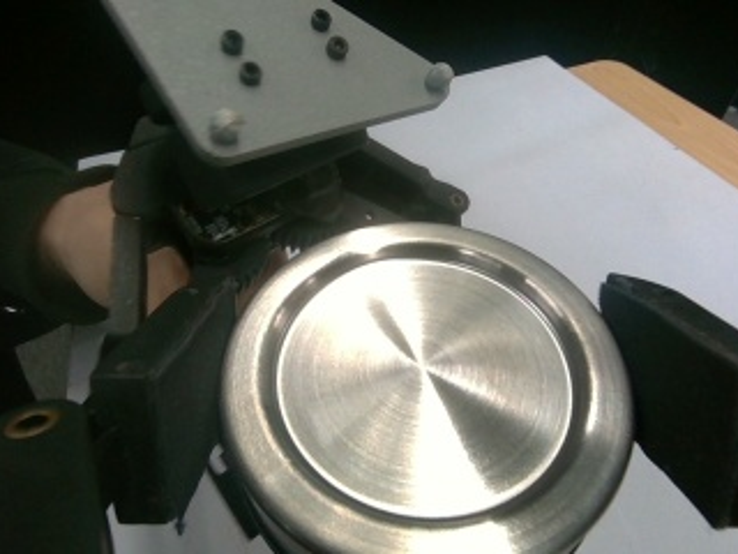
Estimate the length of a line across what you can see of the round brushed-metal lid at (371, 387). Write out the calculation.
True size: about 6.2 cm
Edges: (222, 387), (628, 387)
Size in the image = 628 - 222 = 406 px
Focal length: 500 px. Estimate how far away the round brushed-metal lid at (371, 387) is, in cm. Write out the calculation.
Distance = focal length * true size / size in the image = 500 * 6.2 / 406 = 7.6 cm
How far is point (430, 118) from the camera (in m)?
0.47
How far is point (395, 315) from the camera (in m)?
0.08
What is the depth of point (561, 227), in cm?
36.8
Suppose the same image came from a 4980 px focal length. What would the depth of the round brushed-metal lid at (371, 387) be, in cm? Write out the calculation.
Distance = focal length * true size / size in the image = 4980 * 6.2 / 406 = 76.0 cm
